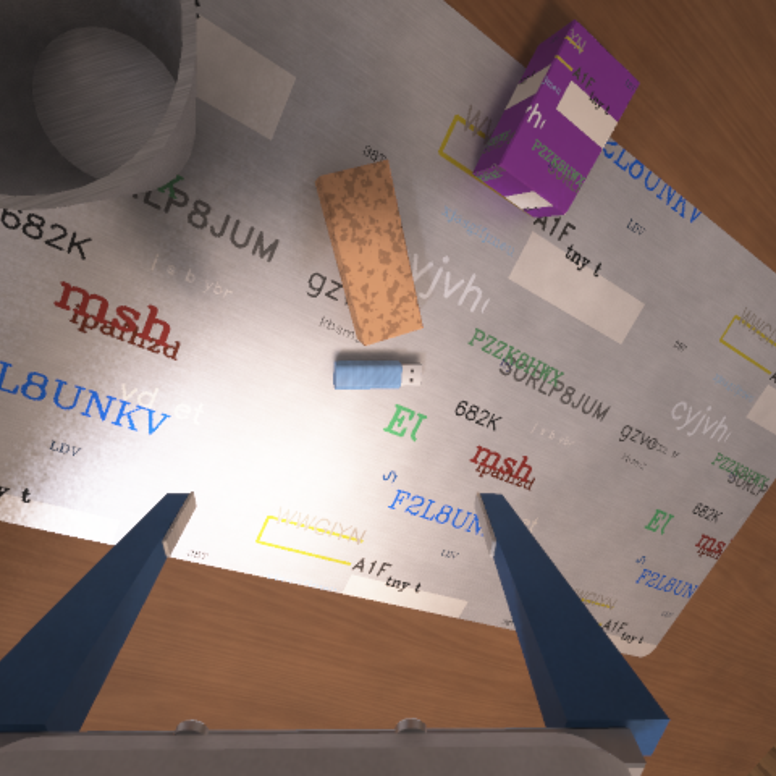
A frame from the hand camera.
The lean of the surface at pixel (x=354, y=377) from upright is 90 deg.
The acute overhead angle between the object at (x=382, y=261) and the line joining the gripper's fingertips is 75 deg.
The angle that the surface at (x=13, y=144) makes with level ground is 82 deg.
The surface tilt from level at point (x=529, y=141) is 0 deg.
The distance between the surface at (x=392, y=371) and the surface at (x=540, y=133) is 5.0 inches.
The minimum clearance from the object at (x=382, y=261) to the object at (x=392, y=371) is 0.4 inches.
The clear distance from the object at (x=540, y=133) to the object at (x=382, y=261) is 1.8 inches.
